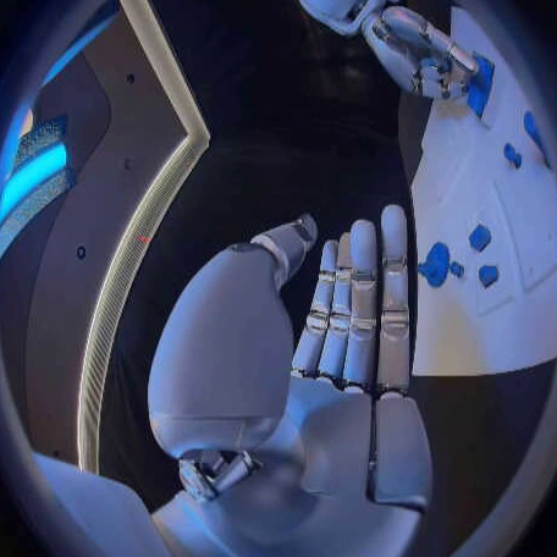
Estimate how far pixel 156,242 lies from pixel 170,132 in the physical scene. [m] Reply in plain English.
Answer: About 0.98 m apart.
Please verify whether the lens is less than 0.78 m from pixel 188,139.
Answer: No.
Find the depth of pixel 204,132. [m] Reply in plain English.
Answer: Close to 1.58 m.
i need the depth for pixel 170,132
[m] Reply in plain English.
Answer: Looks like 1.28 m.
i need the depth for pixel 192,121
[m] Reply in plain English.
Answer: 1.44 m.
Checking: how far is pixel 156,242 from my camera right now? [m] Reply in plain English.
Answer: I'd estimate 1.22 m.
